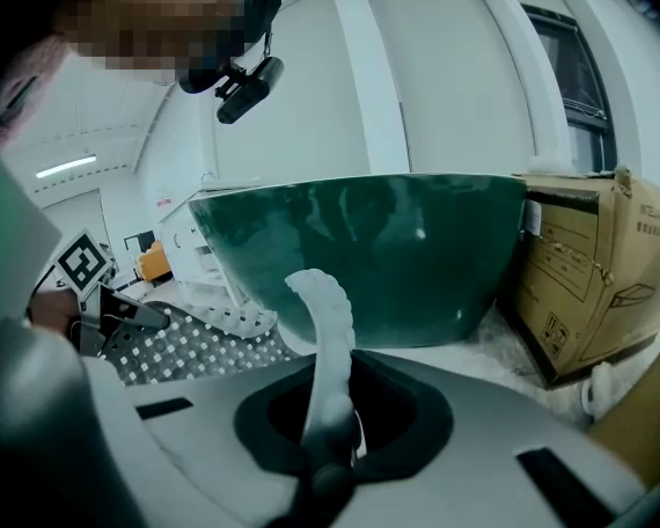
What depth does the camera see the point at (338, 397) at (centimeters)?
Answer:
The camera is 8.4 cm from the point at (338, 397).
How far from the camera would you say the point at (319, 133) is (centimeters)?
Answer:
Close to 78.7 cm.
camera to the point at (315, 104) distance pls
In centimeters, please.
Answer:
About 72.9 cm from the camera.
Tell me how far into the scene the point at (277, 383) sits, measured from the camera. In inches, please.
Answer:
Estimated at 2.5 in.
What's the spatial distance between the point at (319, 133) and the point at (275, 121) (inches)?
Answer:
12.7 in
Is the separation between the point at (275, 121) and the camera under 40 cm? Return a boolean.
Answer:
false
